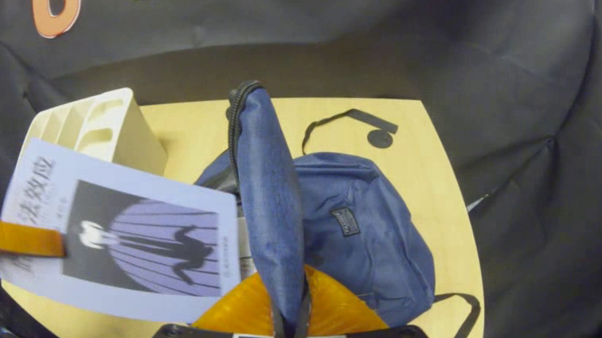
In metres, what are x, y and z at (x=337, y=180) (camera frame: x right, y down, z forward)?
(0.060, 0.021, 0.427)

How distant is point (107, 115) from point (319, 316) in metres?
0.489

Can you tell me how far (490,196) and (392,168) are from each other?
1.907ft

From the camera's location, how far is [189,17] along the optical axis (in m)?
0.419

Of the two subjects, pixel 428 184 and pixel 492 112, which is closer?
pixel 428 184

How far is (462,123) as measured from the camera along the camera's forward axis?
1.937ft

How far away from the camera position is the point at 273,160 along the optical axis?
0.392 ft

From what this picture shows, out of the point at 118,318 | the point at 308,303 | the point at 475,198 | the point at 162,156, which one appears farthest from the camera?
the point at 475,198

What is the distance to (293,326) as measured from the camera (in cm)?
8.7

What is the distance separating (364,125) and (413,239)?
309mm

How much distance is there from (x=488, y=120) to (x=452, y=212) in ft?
1.141

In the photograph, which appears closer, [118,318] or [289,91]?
[118,318]

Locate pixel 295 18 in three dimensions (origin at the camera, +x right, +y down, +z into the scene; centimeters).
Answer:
(-0.5, -32.2, 42.1)

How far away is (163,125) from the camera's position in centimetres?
59.2

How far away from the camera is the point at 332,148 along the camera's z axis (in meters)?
0.521

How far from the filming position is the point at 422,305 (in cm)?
28.4

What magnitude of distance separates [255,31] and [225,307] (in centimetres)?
51.8

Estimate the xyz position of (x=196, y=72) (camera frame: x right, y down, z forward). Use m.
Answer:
(-0.240, -0.257, 0.540)

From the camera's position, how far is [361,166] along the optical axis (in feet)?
1.402

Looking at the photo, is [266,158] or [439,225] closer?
[266,158]

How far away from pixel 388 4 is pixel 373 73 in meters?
0.193

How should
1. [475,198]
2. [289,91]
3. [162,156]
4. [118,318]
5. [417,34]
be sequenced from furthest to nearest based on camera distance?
[475,198] > [289,91] > [162,156] > [417,34] > [118,318]

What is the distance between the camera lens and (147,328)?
30.8 cm
